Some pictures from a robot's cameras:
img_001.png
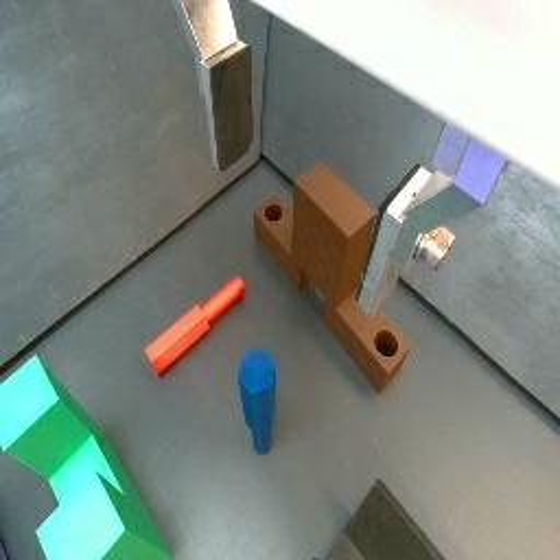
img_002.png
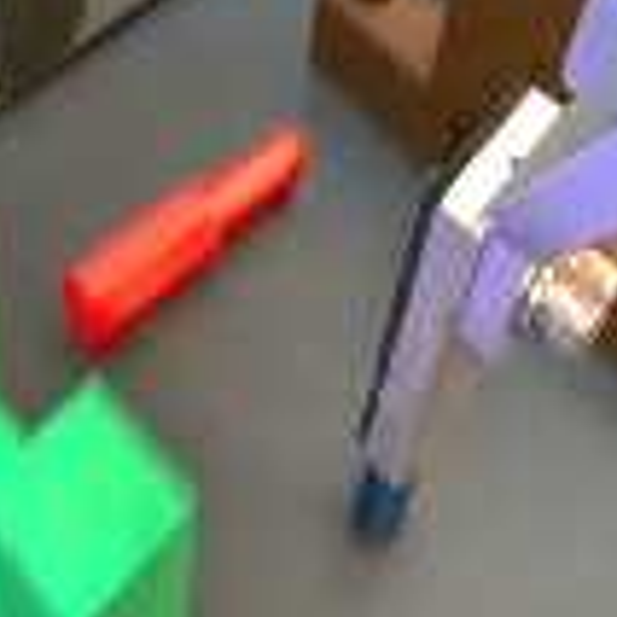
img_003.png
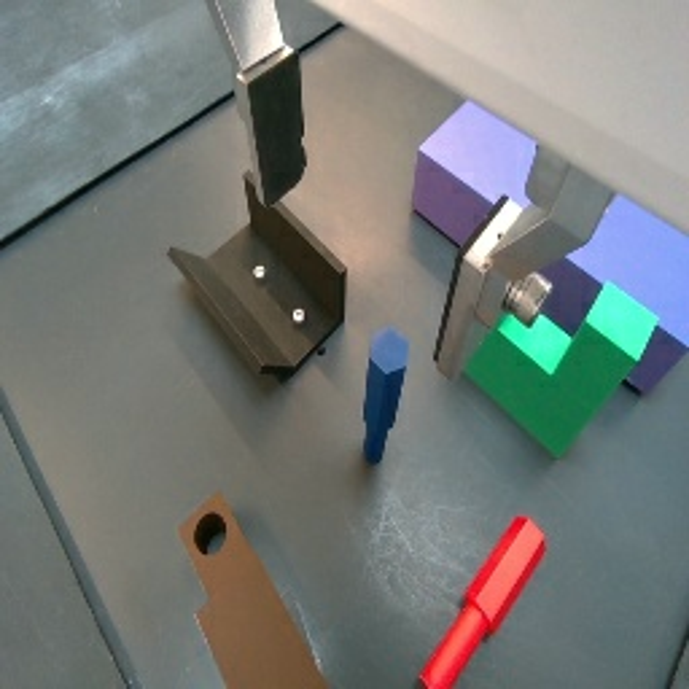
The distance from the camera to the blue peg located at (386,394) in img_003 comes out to 23.0 cm.
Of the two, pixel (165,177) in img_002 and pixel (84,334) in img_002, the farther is pixel (165,177) in img_002.
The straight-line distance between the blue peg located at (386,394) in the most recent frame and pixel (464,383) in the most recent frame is 12.2 cm.
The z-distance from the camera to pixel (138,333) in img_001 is 32.4 cm.
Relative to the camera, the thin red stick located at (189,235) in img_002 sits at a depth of 31.8 cm.
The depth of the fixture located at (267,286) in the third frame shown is 36.3 cm.
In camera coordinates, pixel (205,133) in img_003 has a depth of 46.5 cm.
